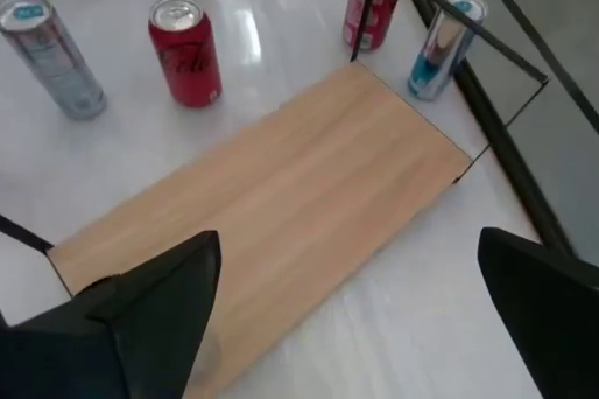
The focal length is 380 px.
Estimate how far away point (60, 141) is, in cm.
45.4
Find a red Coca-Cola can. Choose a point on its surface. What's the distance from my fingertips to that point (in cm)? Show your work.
Where the fingertips would meet: pixel (348, 254), depth ≈ 10.9 cm
Red Coca-Cola can: pixel (180, 26), depth ≈ 38.4 cm
Forward = object depth - fingertip depth = 38.4 - 10.9 = 27.5 cm
Right of the fingertips ≈ -14.5 cm
Down from the fingertips ≈ -18.6 cm
Distance = √(forward² + right² + down²) = √(27.5² + (-14.5)² + (-18.6)²) = 36.2 cm
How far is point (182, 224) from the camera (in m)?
0.370
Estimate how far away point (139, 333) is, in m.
0.064
